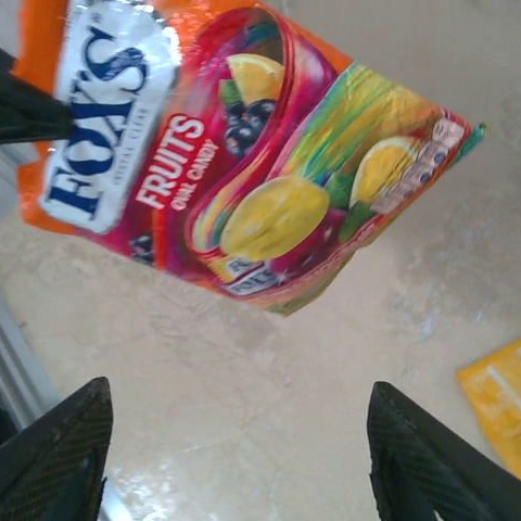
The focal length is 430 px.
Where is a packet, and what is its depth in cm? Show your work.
Pixel: (236, 154)
Endpoints: (15, 65), (404, 208)
Size in pixels = √((404 − 15)² + (208 − 65)²) = 414 px
Actual size ≈ 14.3 cm
Depth = focal length × actual size ÷ size in pixels = 430 × 14.3 ÷ 414 = 14.9 cm
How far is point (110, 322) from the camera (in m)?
0.483
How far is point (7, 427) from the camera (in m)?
0.461
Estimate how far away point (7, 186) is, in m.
0.680
